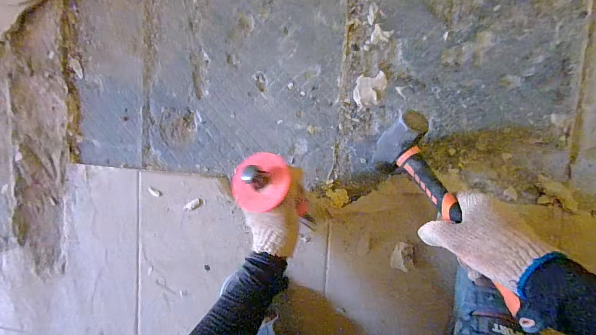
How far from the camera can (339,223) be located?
1.738 ft

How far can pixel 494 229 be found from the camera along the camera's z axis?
1.138 ft

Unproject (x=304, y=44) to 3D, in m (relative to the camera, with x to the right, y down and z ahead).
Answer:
(0.011, -0.191, 0.517)

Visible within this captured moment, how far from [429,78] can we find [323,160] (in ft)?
0.655

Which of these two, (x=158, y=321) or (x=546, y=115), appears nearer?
(x=546, y=115)

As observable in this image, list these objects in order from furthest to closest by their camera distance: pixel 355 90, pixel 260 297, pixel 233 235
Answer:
pixel 233 235 > pixel 355 90 > pixel 260 297

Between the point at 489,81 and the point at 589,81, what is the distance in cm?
12.8

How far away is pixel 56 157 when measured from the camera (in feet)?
1.975

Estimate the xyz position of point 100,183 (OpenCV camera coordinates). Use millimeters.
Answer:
(-351, 29, 598)

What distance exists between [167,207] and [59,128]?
24.5 centimetres

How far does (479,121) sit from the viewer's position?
483 millimetres

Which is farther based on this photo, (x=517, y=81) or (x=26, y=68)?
(x=26, y=68)

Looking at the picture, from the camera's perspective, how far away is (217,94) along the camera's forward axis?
1.808 feet

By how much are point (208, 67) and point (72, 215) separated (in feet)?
1.222

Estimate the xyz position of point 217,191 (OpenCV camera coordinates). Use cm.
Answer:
(-13.6, 4.0, 56.3)

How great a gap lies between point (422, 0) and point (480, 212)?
12.33 inches

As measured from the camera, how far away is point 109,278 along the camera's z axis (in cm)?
60.9

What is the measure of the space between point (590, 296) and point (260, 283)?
357mm

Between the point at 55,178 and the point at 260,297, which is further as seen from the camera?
the point at 55,178

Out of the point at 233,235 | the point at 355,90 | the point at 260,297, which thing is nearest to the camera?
the point at 260,297

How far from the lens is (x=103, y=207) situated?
1.975ft

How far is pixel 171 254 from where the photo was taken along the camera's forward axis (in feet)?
1.923

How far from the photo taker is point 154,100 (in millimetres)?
572
